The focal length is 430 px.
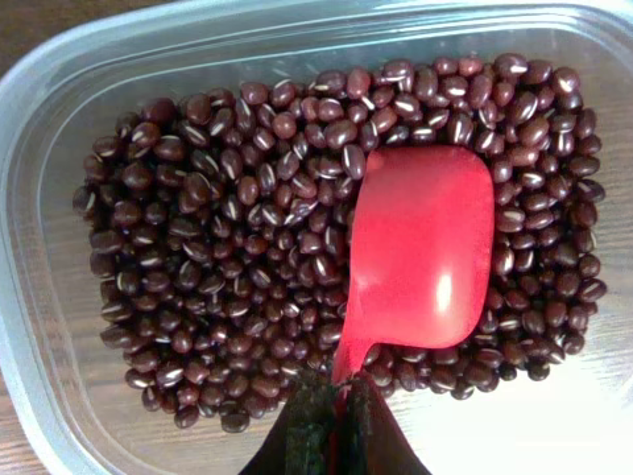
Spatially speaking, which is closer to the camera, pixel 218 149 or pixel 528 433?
pixel 218 149

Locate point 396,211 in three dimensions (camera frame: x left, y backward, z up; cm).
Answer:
(-2.0, -10.4, 0.6)

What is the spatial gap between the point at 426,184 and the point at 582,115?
49mm

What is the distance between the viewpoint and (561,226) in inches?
4.57

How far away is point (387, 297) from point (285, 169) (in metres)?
0.04

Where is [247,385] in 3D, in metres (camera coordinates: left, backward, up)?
(0.019, -0.123, -0.042)

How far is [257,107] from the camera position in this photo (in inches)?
4.33

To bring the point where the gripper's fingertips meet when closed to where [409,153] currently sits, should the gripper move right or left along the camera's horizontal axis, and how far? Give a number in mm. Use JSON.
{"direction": "right", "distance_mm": 19}

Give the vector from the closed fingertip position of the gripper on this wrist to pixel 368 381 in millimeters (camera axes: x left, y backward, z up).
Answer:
(-4, 11, 6)

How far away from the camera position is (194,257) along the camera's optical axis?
0.371 feet

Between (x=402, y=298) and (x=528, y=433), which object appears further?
(x=528, y=433)

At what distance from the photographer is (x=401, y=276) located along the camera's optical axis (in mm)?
102

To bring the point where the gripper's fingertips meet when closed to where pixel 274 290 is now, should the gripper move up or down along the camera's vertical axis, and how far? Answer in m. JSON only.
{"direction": "up", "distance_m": 0.020}

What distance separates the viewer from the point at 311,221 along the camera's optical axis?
0.11 metres

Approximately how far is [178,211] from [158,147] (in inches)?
0.66

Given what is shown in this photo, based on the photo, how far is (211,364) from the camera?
4.81 inches

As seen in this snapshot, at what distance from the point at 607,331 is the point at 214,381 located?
15.8 centimetres

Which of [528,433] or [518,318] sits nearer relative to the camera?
[518,318]

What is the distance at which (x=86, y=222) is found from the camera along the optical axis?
0.11 m

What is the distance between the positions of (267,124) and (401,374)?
7.8 cm

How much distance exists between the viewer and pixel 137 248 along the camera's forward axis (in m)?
0.11

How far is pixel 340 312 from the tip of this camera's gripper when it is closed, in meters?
0.03

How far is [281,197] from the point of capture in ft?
0.37

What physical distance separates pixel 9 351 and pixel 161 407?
0.04 m

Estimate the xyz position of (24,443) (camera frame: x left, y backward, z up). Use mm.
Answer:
(118, -179, -83)
